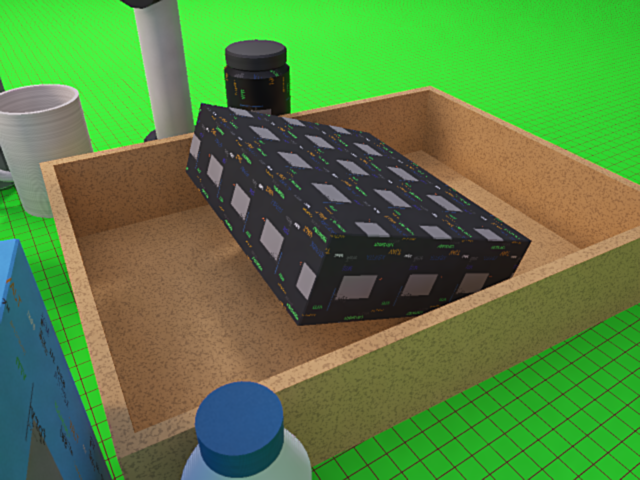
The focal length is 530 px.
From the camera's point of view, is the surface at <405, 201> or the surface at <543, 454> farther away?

the surface at <405, 201>

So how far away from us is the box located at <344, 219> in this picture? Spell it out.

two hundred ninety-seven millimetres

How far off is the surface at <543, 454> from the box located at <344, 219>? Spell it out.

one hundred seventy-six millimetres

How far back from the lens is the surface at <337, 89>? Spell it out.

seven hundred ninety-seven millimetres

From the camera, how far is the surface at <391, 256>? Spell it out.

three hundred six millimetres

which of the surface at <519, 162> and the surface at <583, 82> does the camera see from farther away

the surface at <583, 82>

